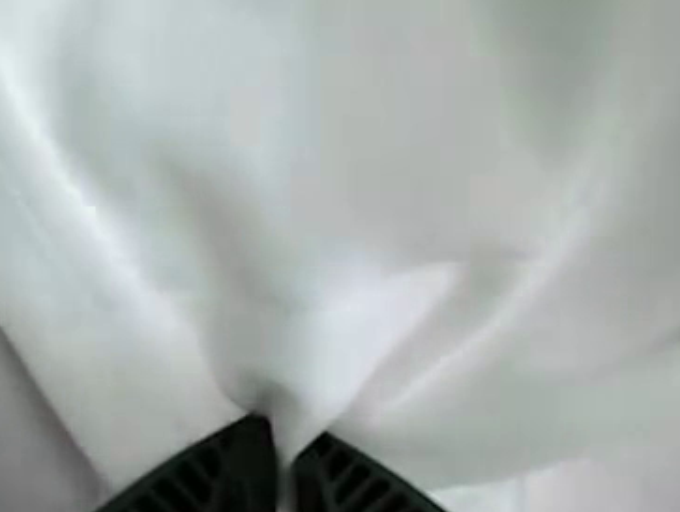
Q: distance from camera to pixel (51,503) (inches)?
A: about 4.8 inches
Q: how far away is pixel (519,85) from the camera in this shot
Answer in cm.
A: about 13.0 centimetres
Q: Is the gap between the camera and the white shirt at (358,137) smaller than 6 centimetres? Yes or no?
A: no
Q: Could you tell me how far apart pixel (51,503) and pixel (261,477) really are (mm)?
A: about 31 millimetres
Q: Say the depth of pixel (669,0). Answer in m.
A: about 0.131 metres
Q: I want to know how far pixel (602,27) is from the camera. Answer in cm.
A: about 13.0 centimetres
